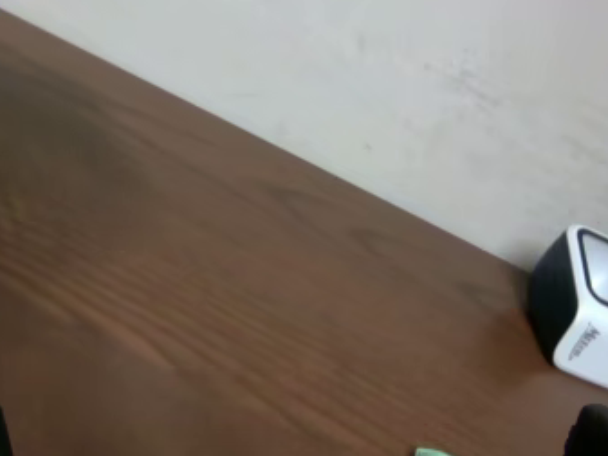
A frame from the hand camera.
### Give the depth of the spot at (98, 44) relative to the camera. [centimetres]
The camera is separated from the spot at (98, 44) by 59.4 cm.

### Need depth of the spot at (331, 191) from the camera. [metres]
The spot at (331, 191) lies at roughly 0.582 m from the camera.

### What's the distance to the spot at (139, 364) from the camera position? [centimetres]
From where the picture was taken, the spot at (139, 364) is about 30.8 cm away.

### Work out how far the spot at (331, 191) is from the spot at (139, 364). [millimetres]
The spot at (331, 191) and the spot at (139, 364) are 316 mm apart.

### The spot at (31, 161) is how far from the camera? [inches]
The depth of the spot at (31, 161) is 15.9 in.

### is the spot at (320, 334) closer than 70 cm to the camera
Yes

